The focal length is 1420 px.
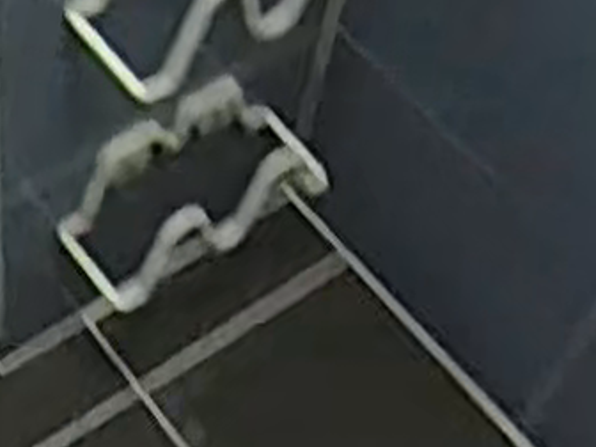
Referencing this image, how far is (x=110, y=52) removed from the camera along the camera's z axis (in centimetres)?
99.8

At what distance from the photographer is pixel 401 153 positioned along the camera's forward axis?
1388 mm

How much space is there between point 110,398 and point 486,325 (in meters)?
0.382

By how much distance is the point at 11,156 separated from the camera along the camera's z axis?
119.6 cm

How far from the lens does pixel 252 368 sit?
160.8 cm

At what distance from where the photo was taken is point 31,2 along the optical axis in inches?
42.95

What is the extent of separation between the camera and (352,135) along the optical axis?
1418 millimetres

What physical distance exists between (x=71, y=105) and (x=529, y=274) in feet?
1.511

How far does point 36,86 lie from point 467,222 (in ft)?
1.485

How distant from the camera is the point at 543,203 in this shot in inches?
50.19

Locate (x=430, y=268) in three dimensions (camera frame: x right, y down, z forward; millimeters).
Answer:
(131, 44, 1453)

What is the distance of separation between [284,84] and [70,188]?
27.4 centimetres

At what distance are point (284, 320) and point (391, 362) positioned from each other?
0.129m

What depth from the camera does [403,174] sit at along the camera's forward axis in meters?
1.402

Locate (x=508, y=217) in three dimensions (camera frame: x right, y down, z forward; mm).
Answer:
(190, -7, 1323)

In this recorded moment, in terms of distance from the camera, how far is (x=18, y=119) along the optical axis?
1.163 meters

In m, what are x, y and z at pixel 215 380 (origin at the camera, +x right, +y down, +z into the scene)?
(-0.095, 0.178, 1.627)
